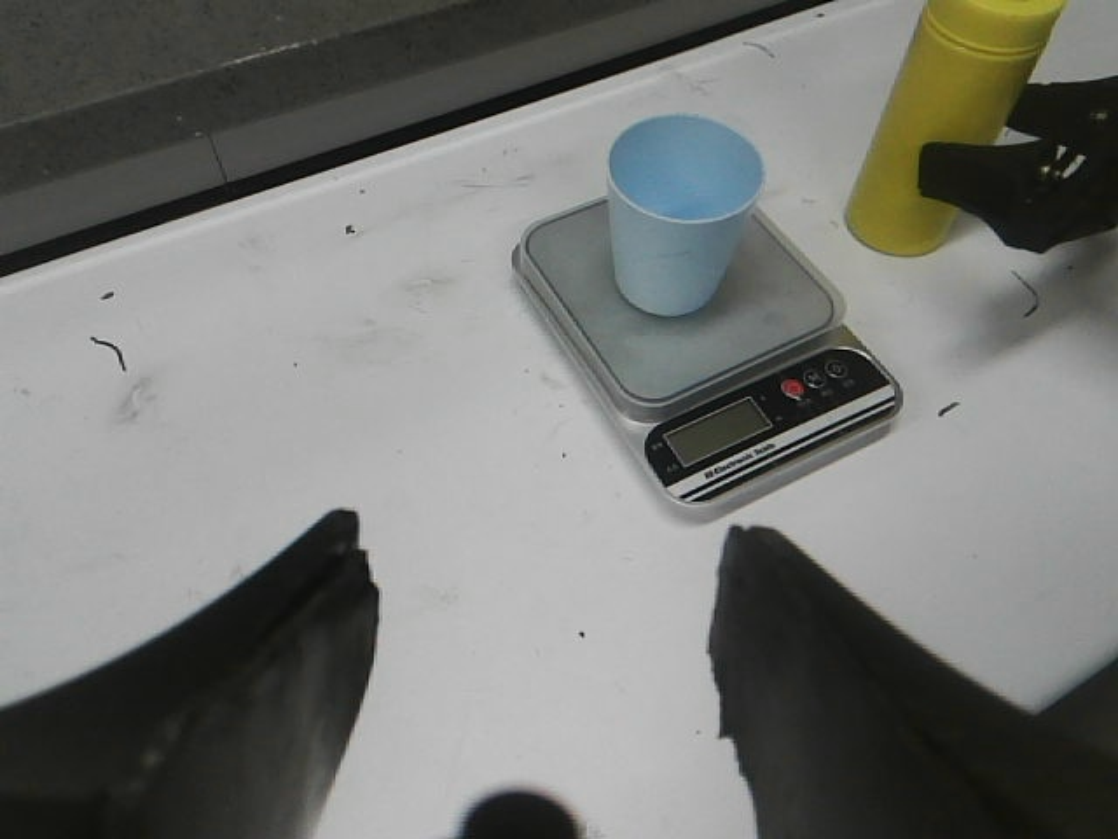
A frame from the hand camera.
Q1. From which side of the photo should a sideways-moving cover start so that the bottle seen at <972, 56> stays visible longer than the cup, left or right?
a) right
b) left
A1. b)

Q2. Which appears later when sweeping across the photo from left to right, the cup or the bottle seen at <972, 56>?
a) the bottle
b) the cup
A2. a)

